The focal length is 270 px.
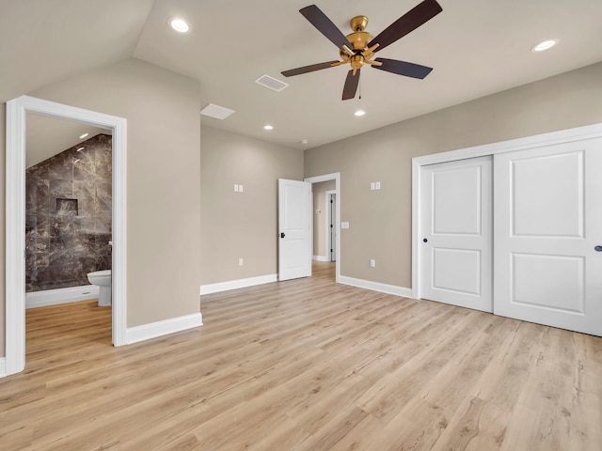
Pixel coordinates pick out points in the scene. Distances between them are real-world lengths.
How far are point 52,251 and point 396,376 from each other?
503cm

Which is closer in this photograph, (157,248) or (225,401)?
(225,401)

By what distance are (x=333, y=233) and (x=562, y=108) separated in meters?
6.11

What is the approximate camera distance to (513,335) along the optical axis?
2.76 metres

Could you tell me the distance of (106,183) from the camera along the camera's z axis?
4.51 m

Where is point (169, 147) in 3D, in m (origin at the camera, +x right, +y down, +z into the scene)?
(-1.39, -0.83, 2.82)

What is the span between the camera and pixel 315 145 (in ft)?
18.2

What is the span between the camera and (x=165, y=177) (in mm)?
2787

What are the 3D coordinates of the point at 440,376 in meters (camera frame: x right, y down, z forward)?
(1.07, 1.16, 2.04)

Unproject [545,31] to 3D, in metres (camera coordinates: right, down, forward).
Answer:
(2.06, -1.64, 2.24)

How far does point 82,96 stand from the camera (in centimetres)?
235

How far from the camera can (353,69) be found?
2.18 meters

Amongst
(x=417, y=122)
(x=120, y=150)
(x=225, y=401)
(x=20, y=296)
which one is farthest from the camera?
(x=417, y=122)

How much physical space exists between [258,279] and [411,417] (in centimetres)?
377

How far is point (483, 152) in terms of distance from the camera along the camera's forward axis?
343cm

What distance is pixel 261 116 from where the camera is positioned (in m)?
4.01

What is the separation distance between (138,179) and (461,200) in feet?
13.0

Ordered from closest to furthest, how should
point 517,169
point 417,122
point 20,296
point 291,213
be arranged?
point 20,296 → point 517,169 → point 417,122 → point 291,213

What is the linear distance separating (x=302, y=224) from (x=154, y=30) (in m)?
4.01

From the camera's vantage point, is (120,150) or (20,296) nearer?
(20,296)

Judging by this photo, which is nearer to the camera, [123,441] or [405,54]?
[123,441]

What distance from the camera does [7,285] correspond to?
201cm

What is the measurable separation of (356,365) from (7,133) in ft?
10.6
